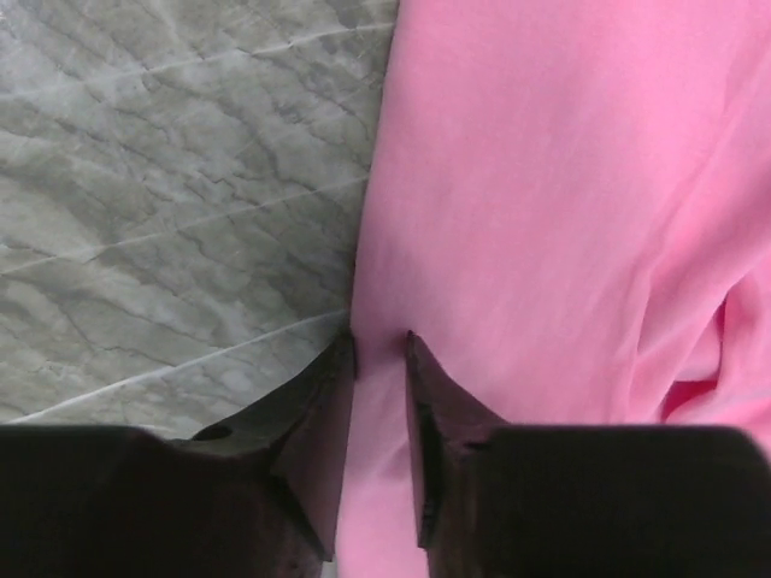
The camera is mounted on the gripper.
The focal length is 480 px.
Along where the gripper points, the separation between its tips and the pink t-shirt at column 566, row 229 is 2.5 cm.
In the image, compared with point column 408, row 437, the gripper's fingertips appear higher.
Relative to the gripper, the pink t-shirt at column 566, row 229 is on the right.
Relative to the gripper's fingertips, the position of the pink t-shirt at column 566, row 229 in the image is higher.
